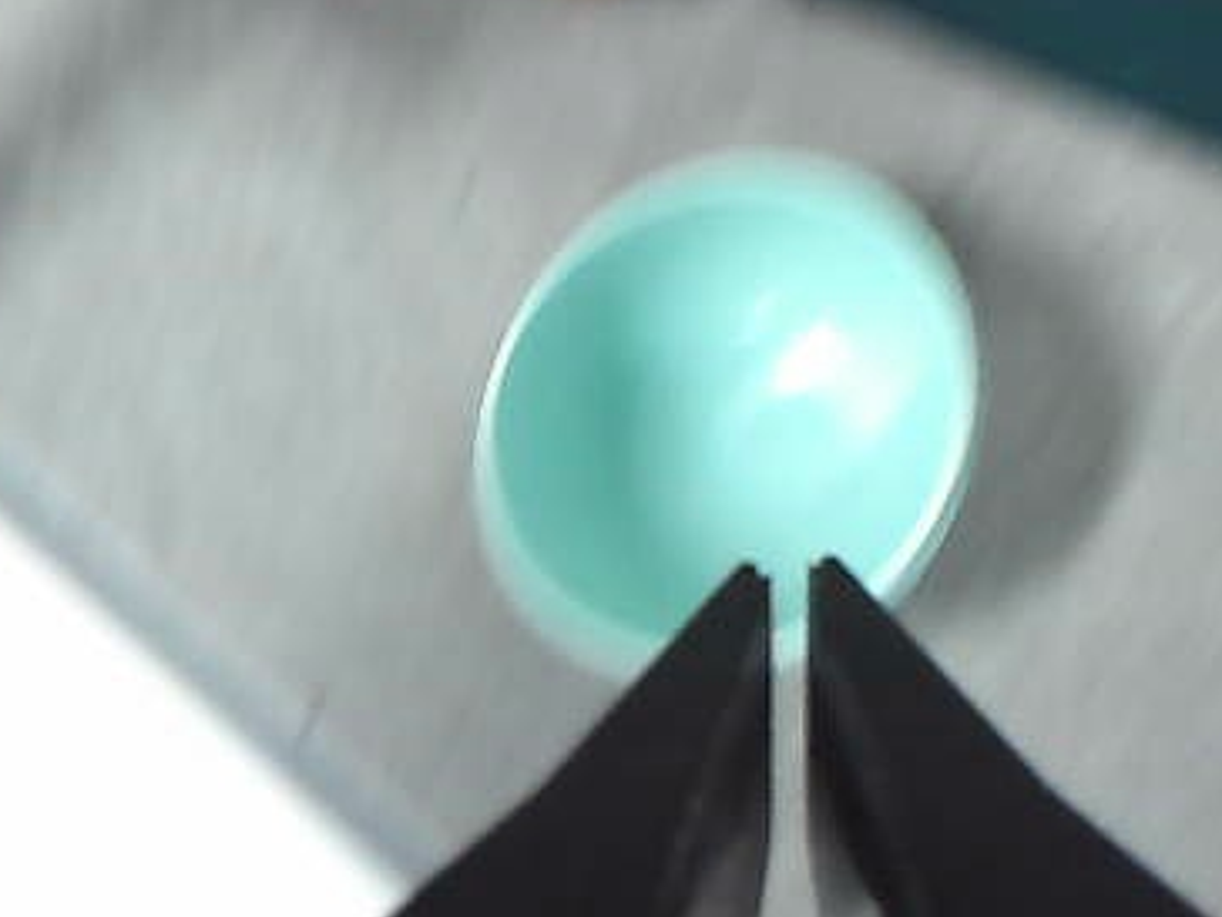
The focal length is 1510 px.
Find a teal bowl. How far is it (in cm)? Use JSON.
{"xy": [736, 377], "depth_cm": 39.4}
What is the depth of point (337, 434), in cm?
44.1
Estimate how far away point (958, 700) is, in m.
0.10
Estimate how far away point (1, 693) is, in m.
0.44
